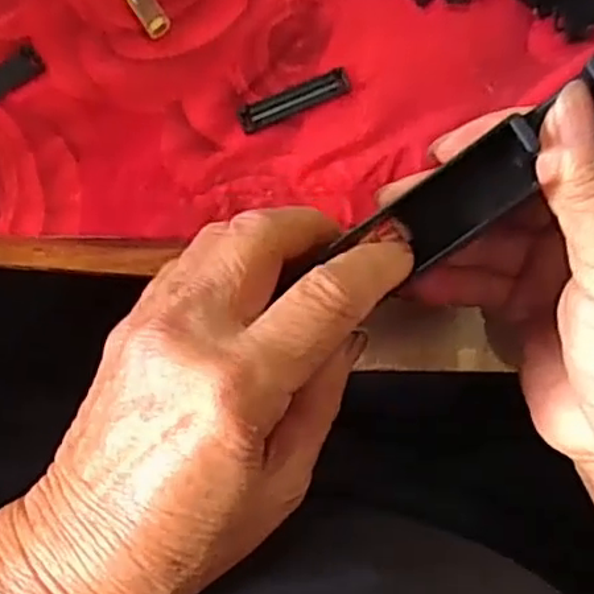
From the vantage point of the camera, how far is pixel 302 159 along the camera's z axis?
31.3cm

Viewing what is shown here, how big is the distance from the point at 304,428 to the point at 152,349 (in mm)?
57

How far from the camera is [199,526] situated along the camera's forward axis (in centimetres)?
20.4

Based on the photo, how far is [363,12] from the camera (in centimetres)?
32.3

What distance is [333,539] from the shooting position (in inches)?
10.54

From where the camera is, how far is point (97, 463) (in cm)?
21.0

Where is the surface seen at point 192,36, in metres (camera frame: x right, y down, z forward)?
(-0.044, -0.102, 0.313)

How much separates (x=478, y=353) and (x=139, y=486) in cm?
18.1

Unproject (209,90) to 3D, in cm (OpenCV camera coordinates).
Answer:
(-3.7, -8.1, 31.2)

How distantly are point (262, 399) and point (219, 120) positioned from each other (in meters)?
0.150

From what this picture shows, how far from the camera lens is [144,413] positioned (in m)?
0.204

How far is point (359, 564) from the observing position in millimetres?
250

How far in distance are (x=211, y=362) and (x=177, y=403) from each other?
1.5 centimetres

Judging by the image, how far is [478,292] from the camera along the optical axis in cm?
28.9

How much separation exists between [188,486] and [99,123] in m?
0.169

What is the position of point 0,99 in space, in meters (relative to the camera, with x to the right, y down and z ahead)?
(-0.120, -0.078, 0.301)

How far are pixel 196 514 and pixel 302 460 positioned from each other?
44 millimetres

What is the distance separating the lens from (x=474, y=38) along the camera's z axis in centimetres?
32.8
